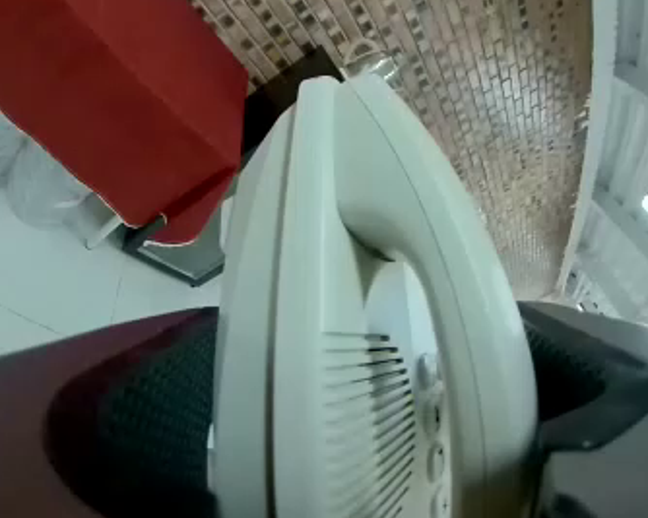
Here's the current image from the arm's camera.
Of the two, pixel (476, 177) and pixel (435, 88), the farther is pixel (476, 177).
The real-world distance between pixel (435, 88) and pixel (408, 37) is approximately 0.30 m.
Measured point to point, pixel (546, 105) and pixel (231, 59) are 1.75 m apart.
